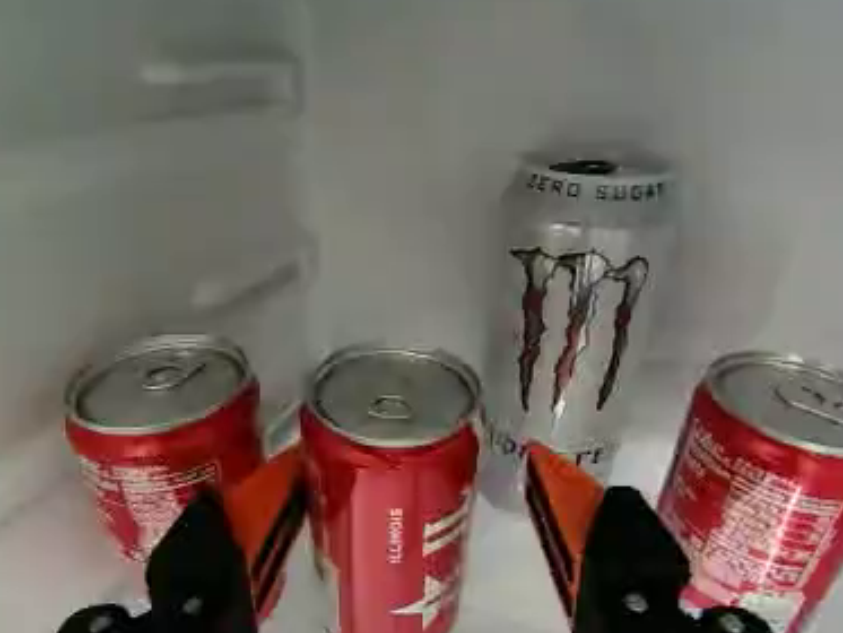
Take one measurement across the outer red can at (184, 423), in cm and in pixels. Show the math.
Real size ~ 5.6 cm
Edge pixels: (86, 480), (256, 382)
Size in pixels = sqrt((256 - 86)**2 + (480 - 382)**2) = 196 px
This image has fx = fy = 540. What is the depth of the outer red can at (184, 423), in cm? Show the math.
Depth = focal length * real size / size in pixels = 540 * 5.6 / 196 = 15.4 cm
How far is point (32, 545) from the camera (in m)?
0.175
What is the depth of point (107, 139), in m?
0.173
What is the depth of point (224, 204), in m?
0.229
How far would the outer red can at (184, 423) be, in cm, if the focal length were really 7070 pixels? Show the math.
Depth = focal length * real size / size in pixels = 7070 * 5.6 / 196 = 202.0 cm
